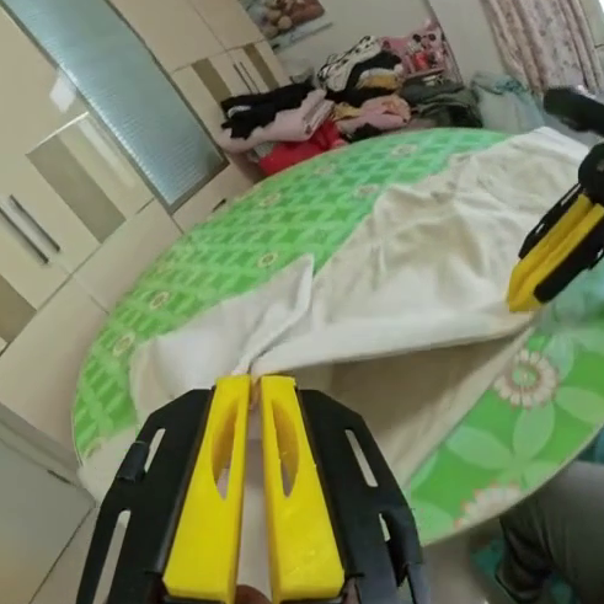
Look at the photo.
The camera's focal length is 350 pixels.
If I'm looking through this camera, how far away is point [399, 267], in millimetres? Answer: 517 mm.
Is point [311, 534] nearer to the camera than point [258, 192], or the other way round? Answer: Point [311, 534].
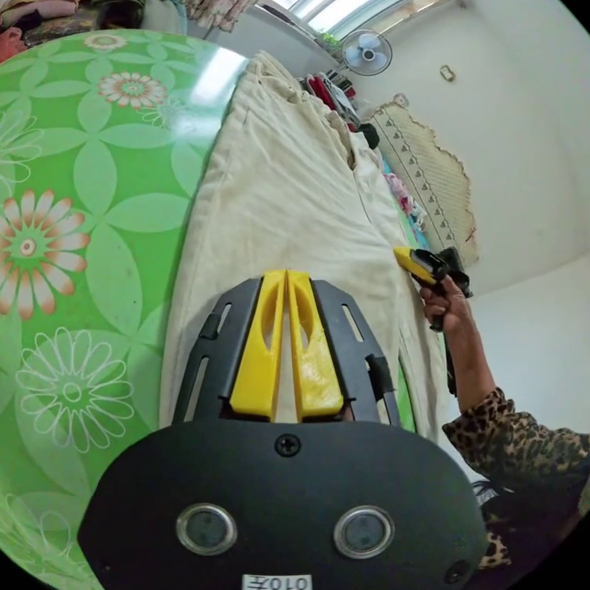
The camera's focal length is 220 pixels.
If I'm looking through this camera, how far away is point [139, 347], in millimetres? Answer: 119 mm.
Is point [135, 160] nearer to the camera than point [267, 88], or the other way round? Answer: Point [135, 160].
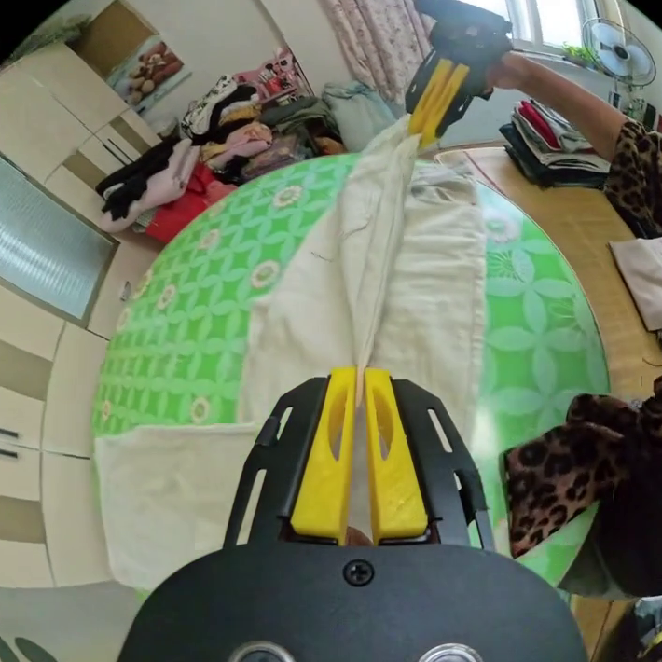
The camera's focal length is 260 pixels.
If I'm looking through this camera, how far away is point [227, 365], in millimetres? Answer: 476 mm.
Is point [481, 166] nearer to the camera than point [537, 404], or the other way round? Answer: Point [537, 404].
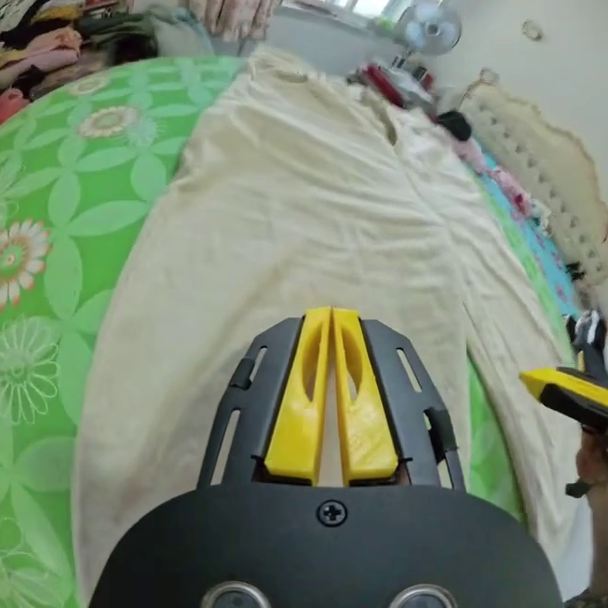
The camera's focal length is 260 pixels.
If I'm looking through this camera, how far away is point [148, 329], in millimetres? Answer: 162 mm.
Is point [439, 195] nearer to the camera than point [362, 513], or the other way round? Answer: Point [362, 513].
